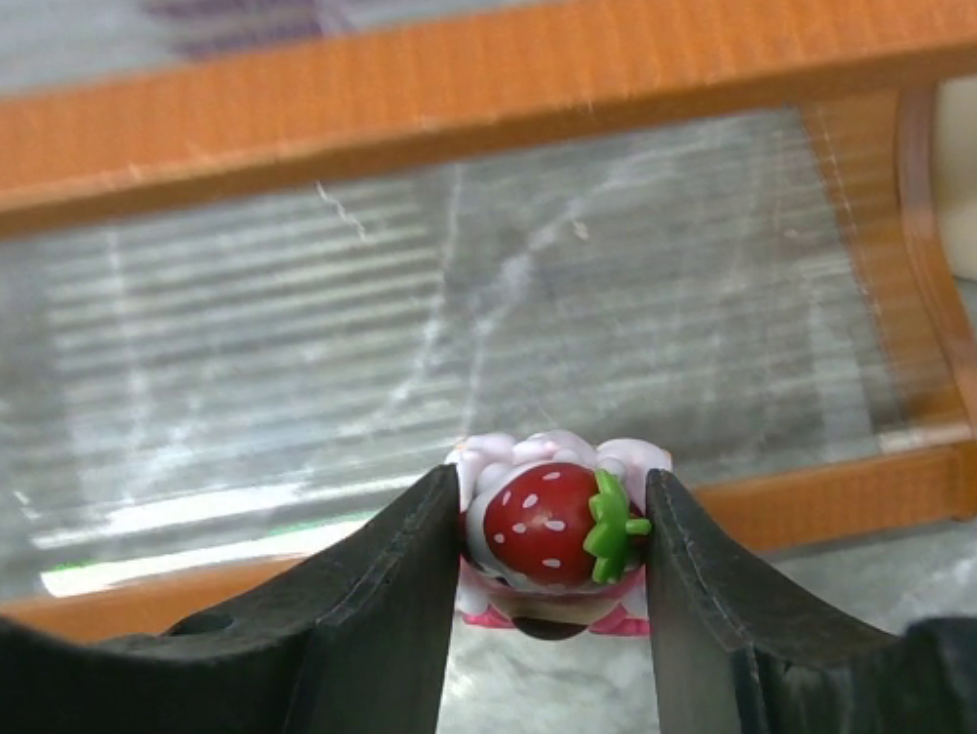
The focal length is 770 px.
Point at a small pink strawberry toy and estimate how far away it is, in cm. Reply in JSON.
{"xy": [552, 506], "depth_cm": 12.4}
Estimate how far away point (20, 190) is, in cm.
10.7
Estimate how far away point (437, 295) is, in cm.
27.9
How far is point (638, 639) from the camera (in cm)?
22.8
